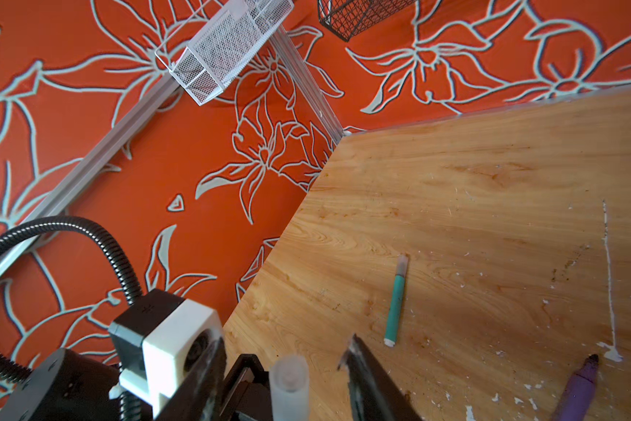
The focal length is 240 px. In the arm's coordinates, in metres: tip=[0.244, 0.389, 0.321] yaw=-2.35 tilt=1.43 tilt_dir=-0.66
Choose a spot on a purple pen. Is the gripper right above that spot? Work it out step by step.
Purple pen: pixel (569, 417)
Spot straight below the gripper: below the image
Gap right in the image ≈ 0.088 m
Gap up in the image ≈ 0.021 m
Image right, in the arm's axes = (cos(yaw), sin(yaw)) = (cos(-2.35), sin(-2.35)) = (-0.703, -0.711)
Image up, in the arm's axes = (-sin(yaw), cos(yaw)) = (0.711, -0.703)
Move = gap right × image right + gap up × image up = 0.088 × (-0.703, -0.711) + 0.021 × (0.711, -0.703) = (-0.047, -0.077) m
Target = tip + move = (0.244, 0.389) + (-0.047, -0.077) = (0.197, 0.312) m
Length of the move = √((-0.047)² + (-0.077)²) = 0.090 m
Lined up (within 0.02 m)? 0.090 ≥ 0.02, so no
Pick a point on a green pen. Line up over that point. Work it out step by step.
Green pen: pixel (399, 280)
Spot straight below the gripper: below the image
Gap right in the image ≈ 0.003 m
Gap up in the image ≈ 0.196 m
Image right, in the arm's axes = (cos(yaw), sin(yaw)) = (cos(-2.35), sin(-2.35)) = (-0.703, -0.711)
Image up, in the arm's axes = (-sin(yaw), cos(yaw)) = (0.711, -0.703)
Move = gap right × image right + gap up × image up = 0.003 × (-0.703, -0.711) + 0.196 × (0.711, -0.703) = (0.137, -0.140) m
Target = tip + move = (0.244, 0.389) + (0.137, -0.140) = (0.381, 0.249) m
Length of the move = √(0.137² + (-0.140)²) = 0.196 m
Lined up before the move (within 0.02 m)? 0.196 ≥ 0.02, so no
